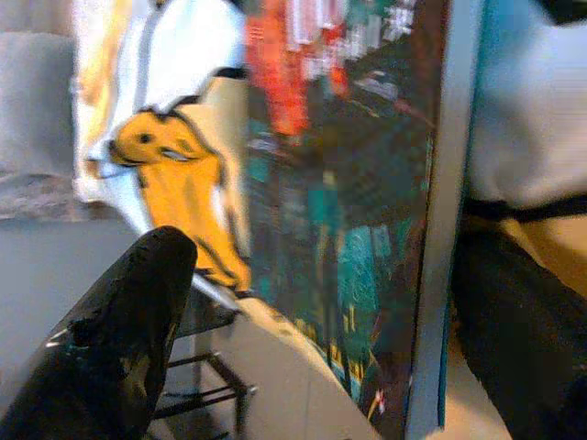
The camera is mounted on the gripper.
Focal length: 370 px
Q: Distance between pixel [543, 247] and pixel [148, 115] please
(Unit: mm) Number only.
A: 208
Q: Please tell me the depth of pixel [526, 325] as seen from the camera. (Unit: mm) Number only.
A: 69
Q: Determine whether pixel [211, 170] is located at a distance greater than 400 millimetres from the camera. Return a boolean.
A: false
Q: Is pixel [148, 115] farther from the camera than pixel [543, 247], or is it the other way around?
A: pixel [148, 115]
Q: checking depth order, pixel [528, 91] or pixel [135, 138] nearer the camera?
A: pixel [528, 91]
